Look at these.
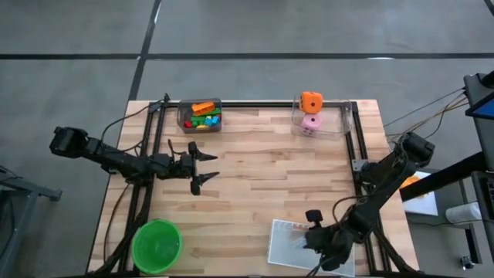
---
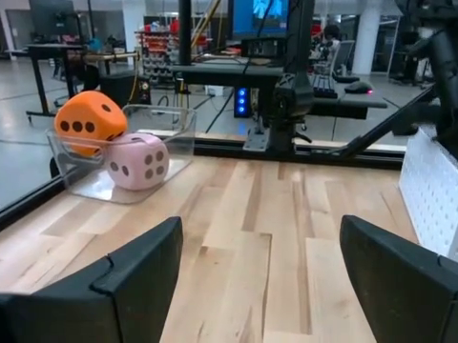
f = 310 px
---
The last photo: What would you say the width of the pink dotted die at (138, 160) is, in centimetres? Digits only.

10.5

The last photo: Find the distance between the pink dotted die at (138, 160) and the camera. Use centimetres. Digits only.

50.2

